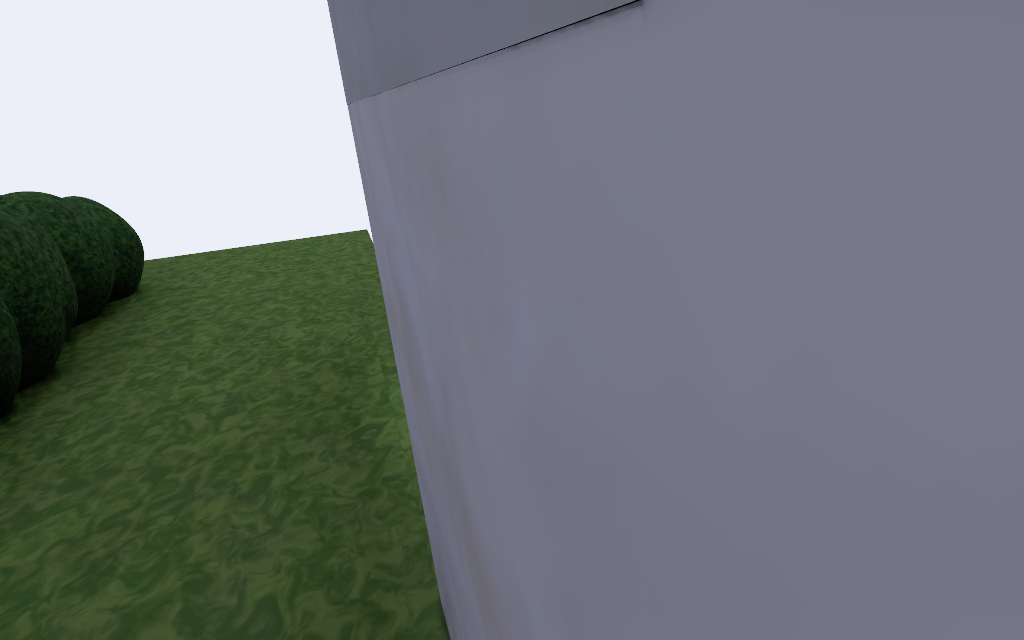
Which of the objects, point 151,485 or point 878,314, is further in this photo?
point 151,485

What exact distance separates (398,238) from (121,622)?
2.963 meters

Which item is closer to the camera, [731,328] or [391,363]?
[731,328]

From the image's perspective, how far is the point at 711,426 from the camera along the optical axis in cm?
14.6

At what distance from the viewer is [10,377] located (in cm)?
424.7

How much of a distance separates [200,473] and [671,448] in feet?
13.767

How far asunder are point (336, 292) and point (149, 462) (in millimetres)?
3539

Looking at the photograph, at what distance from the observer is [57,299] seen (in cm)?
496.5

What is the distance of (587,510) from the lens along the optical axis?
258 millimetres

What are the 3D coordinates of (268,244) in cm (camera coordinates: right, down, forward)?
(-495.3, -153.6, 972.8)

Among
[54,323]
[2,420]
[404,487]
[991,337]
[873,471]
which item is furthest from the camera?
[54,323]

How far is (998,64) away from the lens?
0.069 meters

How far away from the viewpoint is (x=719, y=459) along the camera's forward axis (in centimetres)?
14.6

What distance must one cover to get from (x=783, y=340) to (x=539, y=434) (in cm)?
21.4

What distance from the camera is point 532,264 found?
0.261m

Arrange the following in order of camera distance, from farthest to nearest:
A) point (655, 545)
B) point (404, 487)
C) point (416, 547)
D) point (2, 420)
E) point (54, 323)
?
point (54, 323) > point (2, 420) > point (404, 487) > point (416, 547) > point (655, 545)

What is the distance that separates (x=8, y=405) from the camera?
14.236 feet

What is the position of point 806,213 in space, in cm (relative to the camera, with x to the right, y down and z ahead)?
(6.3, -2.3, 10.2)

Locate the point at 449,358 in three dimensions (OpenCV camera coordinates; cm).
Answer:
(-7.8, 4.8, 59.8)

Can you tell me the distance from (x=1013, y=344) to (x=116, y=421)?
5.492m

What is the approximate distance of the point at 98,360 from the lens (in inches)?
209.33

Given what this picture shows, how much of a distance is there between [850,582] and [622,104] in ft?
0.474

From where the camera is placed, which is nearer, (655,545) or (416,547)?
(655,545)
